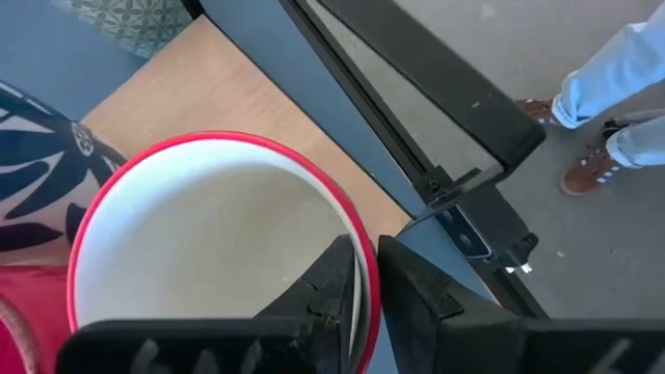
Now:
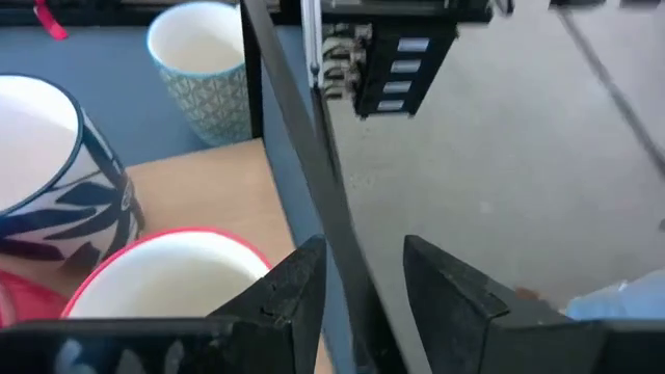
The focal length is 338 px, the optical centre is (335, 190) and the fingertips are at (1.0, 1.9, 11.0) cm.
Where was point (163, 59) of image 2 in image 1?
out of view
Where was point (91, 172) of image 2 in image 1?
[1, 119]
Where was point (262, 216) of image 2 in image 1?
[251, 98]
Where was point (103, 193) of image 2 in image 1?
[40, 141]
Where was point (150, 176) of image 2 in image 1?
[110, 118]
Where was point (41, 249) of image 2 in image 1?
[24, 231]
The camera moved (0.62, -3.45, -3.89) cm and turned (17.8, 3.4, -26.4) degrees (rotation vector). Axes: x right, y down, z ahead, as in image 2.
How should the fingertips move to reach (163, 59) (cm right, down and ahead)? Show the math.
In image 1: out of view, so can't triangulate
Depth by eye ≈ 25.7 cm
Right of the camera = (x - centre x) · depth / focal length = (163 - 335) · 25.7 / 338 = -13.1 cm
Down from the camera = (y - centre y) · depth / focal length = (59 - 190) · 25.7 / 338 = -10.0 cm
From the fingertips = (right, down, depth) - fingertips = (-13.1, -10.0, 25.7) - (1.0, 1.9, 11.0) = (-14.1, -11.9, 14.7) cm
Between the fingers? no
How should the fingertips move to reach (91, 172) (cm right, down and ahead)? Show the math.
In image 1: (1, 119)
Lens distortion: small
With the camera's turn undone = (1, 119) rotated by (-17.8, -3.4, 26.4) degrees = (33, 79)
Shift in y = 79 - 172 = -93 px
Pixels from centre = 79 - 190 = -111 px
Depth = (focal length · move down - pixels from centre · move ahead) / shift = (338 · (-3.45) - (-111) · (-3.89)) / (-93) = (-1166.1 - 431.79) / (-93) = -1597.89 / (-93) = 17.2 cm
Right of the camera ≈ -12.6 cm
Down from the camera ≈ -0.9 cm
From the fingertips = (right, down, depth) - fingertips = (-12.6, -0.9, 17.2) - (1.0, 1.9, 11.0) = (-13.6, -2.8, 6.2) cm
Between the fingers? no
